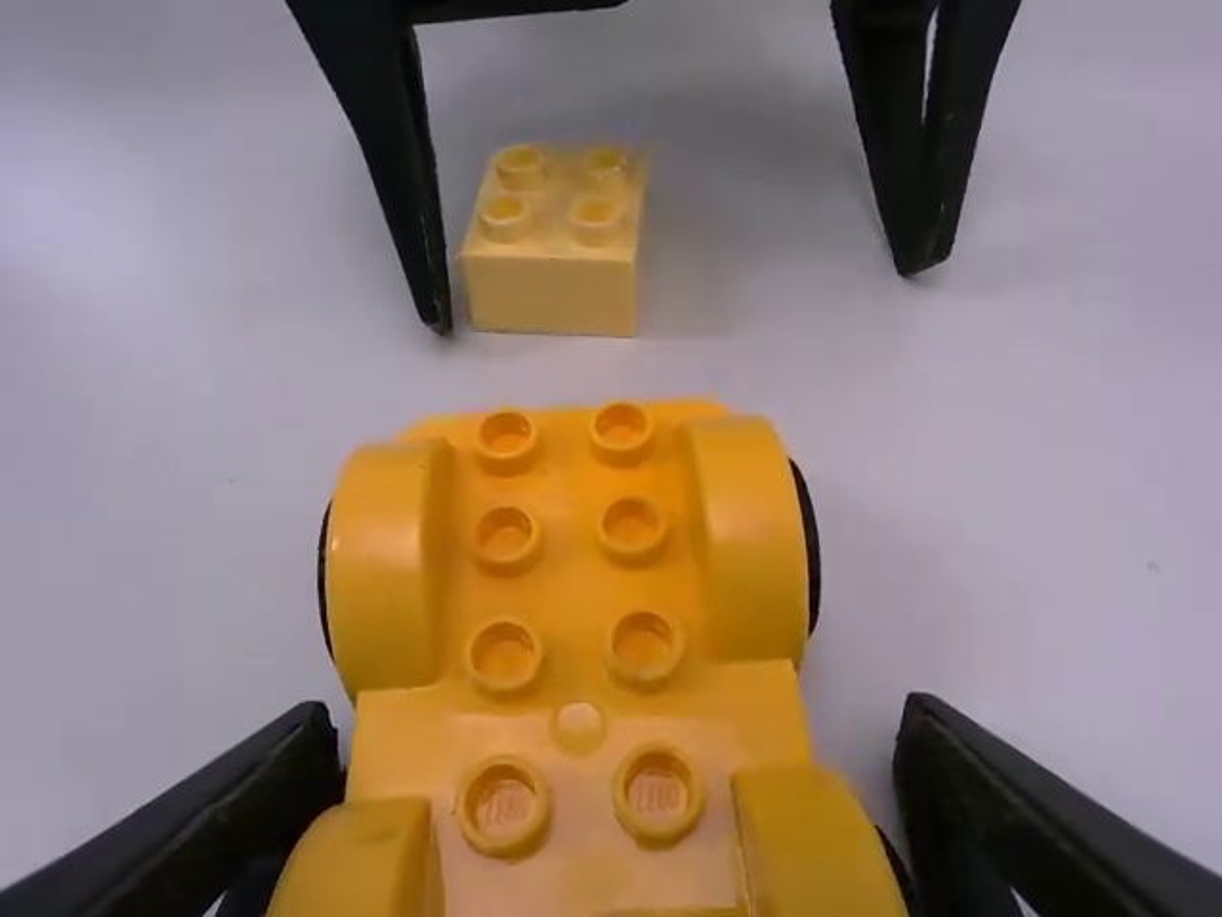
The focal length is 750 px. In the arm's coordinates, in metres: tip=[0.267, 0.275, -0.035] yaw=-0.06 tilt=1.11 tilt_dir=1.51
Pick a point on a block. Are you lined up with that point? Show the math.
Block: at (554, 237)
Where the gripper would land if it went straight down: (618, 742)
Error right in the picture ≈ -0.010 m
Error up in the picture ≈ 0.088 m
Picture right, in the arm's axes = (cos(yaw), sin(yaw)) = (cos(-0.06), sin(-0.06)) = (0.998, -0.060)
Picture up, in the arm's axes = (-sin(yaw), cos(yaw)) = (0.060, 0.998)
Move = error right · picture right + error up · picture up = -0.010 · (0.998, -0.060) + 0.088 · (0.060, 0.998) = (-0.005, 0.088) m
Target = tip + move = (0.267, 0.275) + (-0.005, 0.088) = (0.262, 0.363) m
Distance to move = √((-0.005)² + 0.088²) = 0.088 m
Lined up (within 0.02 m)? 0.088 ≥ 0.02, so no
